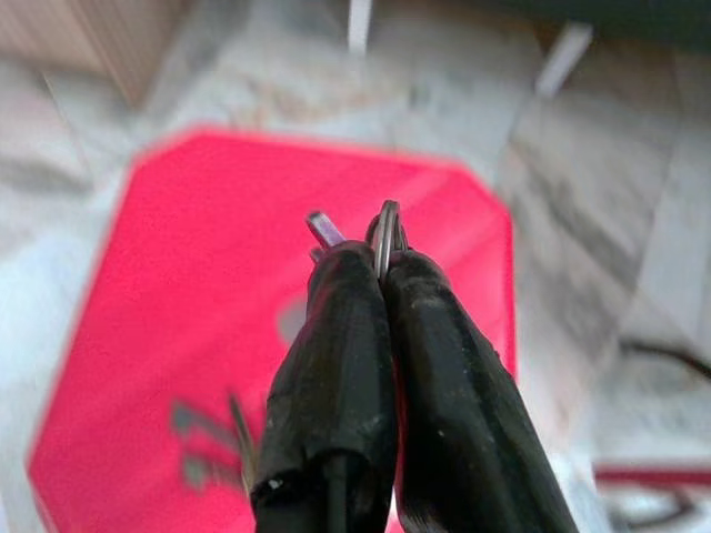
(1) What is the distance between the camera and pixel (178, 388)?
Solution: About 247 millimeters.
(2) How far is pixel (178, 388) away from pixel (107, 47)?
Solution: The distance is about 691 millimeters.
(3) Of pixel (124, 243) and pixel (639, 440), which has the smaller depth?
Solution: Pixel (124, 243) is the nearer one.
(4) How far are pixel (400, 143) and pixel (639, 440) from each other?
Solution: 632 millimeters
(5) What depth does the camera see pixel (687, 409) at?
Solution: Somewhere near 714 millimeters.
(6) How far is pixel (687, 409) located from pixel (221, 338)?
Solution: Around 784 millimeters.
